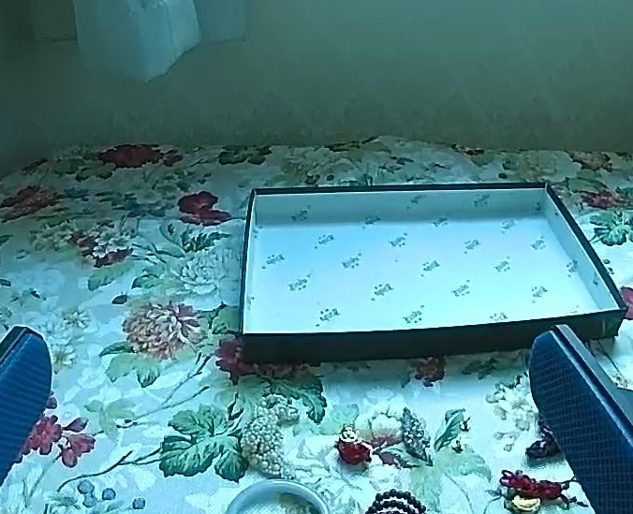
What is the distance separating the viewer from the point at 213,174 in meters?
0.728

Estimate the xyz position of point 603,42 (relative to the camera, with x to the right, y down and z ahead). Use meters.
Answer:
(0.439, -0.307, 0.751)

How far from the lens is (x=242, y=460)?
0.387m

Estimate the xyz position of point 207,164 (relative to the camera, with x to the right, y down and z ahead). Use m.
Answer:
(-0.144, -0.121, 0.748)

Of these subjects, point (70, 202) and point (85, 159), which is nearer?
point (70, 202)

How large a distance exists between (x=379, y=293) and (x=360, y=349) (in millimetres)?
86

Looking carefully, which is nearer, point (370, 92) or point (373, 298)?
point (373, 298)

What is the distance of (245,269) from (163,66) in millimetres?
248

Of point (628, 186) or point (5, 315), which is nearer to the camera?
point (5, 315)

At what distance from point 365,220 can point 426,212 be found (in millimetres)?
67

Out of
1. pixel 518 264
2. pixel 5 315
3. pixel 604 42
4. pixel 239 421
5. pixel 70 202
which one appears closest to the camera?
pixel 239 421

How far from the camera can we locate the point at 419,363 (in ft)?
1.507

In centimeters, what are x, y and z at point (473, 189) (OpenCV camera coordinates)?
(17.1, -7.0, 61.1)

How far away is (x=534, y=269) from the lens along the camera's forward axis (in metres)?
0.548

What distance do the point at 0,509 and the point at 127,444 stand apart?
0.356 feet

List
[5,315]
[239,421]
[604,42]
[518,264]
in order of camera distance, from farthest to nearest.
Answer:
[604,42] → [518,264] → [5,315] → [239,421]

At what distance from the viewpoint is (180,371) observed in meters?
0.449

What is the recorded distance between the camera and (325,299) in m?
0.518

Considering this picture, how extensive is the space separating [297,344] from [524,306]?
21.5cm

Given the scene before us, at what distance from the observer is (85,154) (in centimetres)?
76.4

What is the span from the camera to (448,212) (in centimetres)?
61.9

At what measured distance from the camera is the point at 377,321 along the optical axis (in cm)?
49.6

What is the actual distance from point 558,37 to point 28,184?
0.777 metres
